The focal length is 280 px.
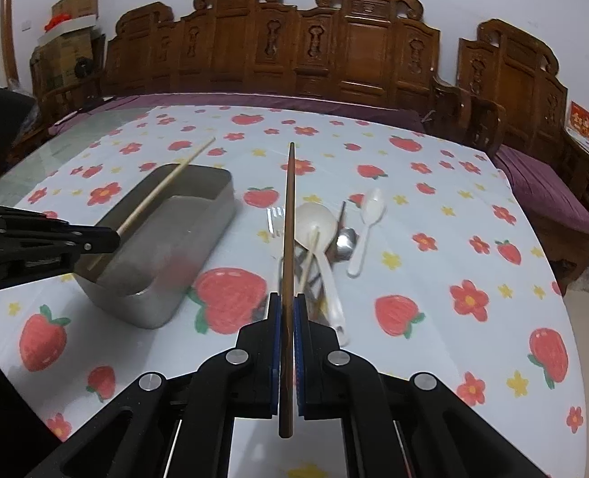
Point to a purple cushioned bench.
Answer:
(546, 188)

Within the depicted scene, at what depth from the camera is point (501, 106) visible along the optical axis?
59.4 cm

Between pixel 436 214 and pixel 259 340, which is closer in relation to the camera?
pixel 259 340

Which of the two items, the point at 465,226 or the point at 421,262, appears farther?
the point at 465,226

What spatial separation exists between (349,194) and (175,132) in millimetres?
446

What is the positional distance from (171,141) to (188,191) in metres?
0.253

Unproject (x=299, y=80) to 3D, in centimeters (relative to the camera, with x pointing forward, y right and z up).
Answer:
(120.3, 2.7, 77.3)

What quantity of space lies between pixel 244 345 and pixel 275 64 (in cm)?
143.1

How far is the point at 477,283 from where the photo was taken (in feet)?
0.932

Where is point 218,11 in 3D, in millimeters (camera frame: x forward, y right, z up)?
(1095, -405, 1239)

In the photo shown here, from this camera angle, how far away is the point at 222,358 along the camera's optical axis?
0.076 m

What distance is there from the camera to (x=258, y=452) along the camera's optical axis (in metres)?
0.160

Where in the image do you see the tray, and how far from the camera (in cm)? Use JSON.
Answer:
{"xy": [163, 246], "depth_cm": 30.7}

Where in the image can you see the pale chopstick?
(160,187)

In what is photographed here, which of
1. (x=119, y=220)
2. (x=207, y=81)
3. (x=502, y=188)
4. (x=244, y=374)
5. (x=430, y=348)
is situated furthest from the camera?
(x=207, y=81)

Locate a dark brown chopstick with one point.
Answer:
(287, 224)

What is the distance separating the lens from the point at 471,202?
414mm

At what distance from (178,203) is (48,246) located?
0.265m

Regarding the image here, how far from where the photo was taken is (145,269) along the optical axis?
11.04 inches

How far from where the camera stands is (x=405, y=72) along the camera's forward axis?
1.053m

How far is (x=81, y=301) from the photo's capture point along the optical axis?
0.239m
